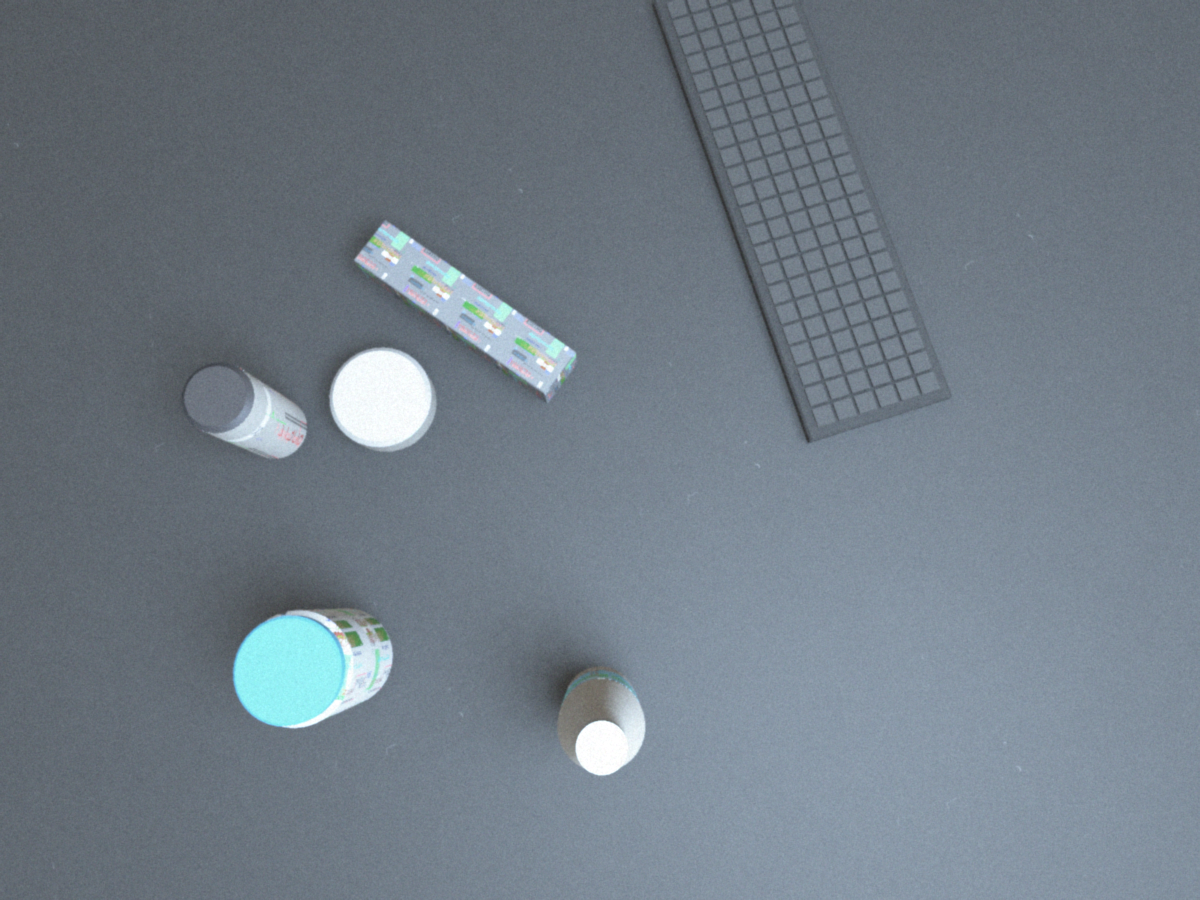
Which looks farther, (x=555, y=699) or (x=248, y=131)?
(x=248, y=131)

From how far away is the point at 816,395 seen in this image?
31.33 inches

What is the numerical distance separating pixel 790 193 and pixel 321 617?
53.1 cm

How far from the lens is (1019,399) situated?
0.813 metres

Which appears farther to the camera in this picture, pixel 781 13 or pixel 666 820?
pixel 781 13

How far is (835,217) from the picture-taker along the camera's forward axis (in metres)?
0.821

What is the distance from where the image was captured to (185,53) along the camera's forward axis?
0.862 m

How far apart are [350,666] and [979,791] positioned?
514mm

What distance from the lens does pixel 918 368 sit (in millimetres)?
800

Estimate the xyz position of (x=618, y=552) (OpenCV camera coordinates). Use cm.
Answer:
(1.6, 8.7, 79.1)

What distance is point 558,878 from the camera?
2.460ft

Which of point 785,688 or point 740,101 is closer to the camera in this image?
point 785,688

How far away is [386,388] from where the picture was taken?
0.777 metres

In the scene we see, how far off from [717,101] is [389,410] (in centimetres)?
40.3

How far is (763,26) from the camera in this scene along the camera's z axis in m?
0.850

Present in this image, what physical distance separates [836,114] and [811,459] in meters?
0.315

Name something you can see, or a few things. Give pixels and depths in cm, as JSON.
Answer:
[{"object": "box", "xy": [466, 311], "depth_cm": 78.0}, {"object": "can", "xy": [243, 411], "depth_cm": 67.4}]

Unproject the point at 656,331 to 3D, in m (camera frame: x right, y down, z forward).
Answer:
(0.050, -0.105, 0.822)
